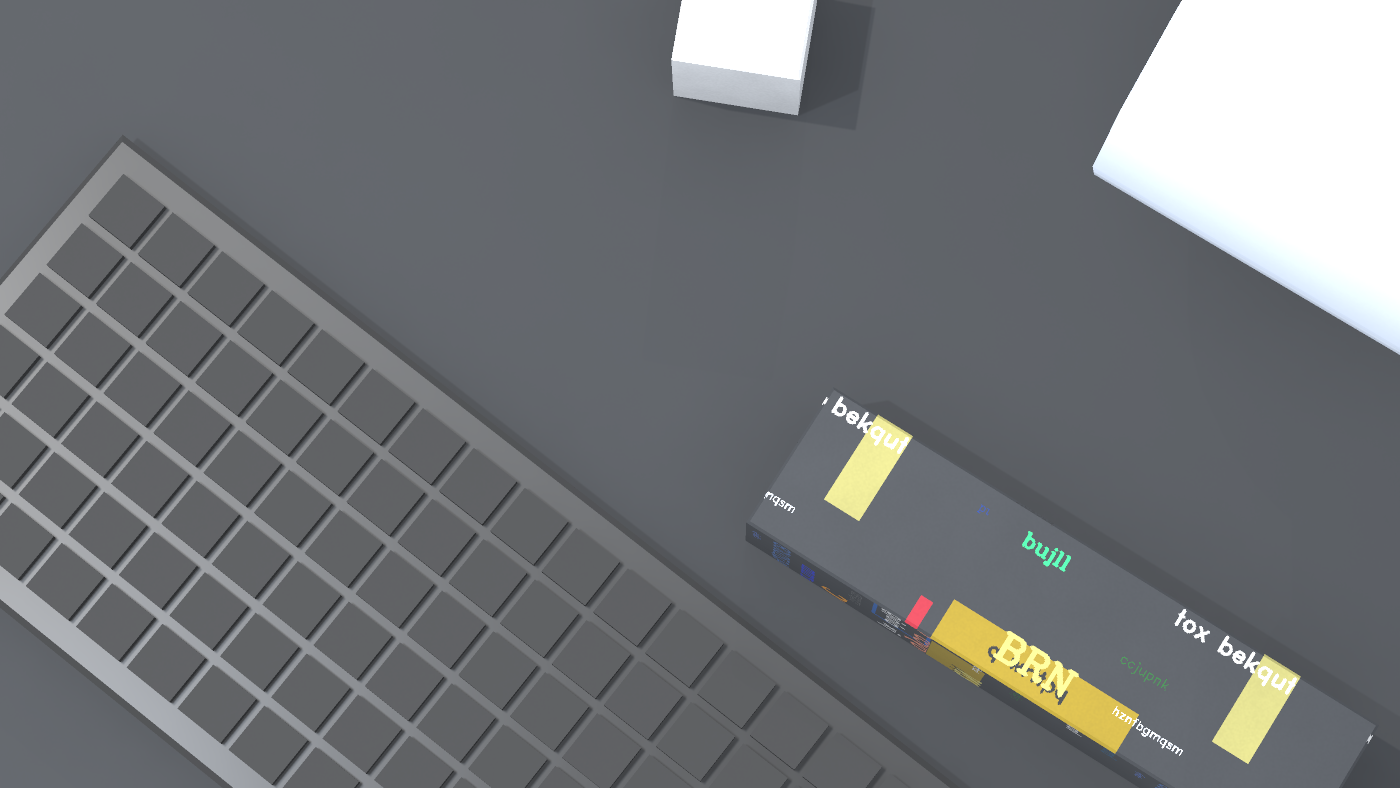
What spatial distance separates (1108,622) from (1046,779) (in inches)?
2.21

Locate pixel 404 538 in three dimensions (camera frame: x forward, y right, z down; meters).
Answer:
(0.934, -0.085, 0.042)

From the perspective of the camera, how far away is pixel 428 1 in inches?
38.73

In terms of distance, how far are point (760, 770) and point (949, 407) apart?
0.404 ft

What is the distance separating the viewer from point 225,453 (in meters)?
0.94

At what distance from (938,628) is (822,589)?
1.97 inches

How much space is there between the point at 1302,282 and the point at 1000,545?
0.32 meters

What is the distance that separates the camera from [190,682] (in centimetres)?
93.0

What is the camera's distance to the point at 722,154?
0.97 metres

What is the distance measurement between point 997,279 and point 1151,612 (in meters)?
0.12

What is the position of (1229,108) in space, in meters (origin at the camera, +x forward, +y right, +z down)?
(0.582, 0.095, -0.051)

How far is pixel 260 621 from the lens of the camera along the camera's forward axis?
0.93 metres

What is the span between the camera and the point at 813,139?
0.97m

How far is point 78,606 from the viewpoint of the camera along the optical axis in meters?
0.93

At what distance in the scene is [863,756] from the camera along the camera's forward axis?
0.92 m

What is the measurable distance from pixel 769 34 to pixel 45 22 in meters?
0.22

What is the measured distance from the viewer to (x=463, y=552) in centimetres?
93.7

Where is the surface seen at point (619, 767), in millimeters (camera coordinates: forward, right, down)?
(921, -23, 106)
